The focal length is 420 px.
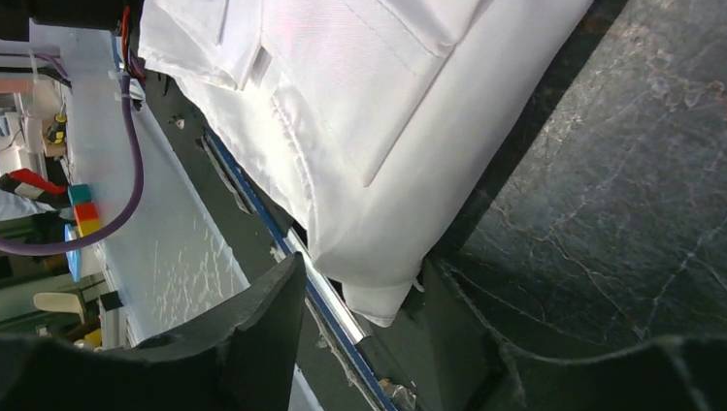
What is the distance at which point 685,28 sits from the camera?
0.087m

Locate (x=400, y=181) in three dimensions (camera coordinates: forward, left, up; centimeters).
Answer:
(13.3, -1.2, 0.8)

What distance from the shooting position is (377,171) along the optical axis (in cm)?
14.0

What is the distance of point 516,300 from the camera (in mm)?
129

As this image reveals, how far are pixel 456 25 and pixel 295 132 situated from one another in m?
0.084

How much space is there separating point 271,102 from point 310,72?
0.163ft

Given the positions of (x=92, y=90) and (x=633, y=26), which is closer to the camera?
(x=633, y=26)

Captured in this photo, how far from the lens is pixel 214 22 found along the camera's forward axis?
0.706 ft

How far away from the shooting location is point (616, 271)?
105 millimetres

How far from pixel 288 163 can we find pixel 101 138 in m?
0.434

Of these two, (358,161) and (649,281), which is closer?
(649,281)

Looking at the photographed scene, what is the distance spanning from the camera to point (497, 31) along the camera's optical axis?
0.337 ft

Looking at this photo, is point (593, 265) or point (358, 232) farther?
point (358, 232)

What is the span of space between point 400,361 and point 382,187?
8.1 cm

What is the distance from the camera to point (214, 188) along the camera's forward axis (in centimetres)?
27.6

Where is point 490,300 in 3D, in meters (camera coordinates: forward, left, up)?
(0.099, -0.030, -0.023)

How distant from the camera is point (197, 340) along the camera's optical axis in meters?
0.073

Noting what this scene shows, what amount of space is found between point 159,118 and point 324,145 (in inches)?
9.03

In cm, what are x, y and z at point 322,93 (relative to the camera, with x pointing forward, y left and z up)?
(15.7, 1.5, 4.2)

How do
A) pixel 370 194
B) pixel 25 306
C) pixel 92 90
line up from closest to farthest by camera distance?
pixel 370 194 → pixel 92 90 → pixel 25 306

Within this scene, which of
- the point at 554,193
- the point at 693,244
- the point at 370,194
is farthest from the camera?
the point at 370,194

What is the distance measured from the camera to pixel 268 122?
20.9 cm

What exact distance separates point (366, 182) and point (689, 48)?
0.092m
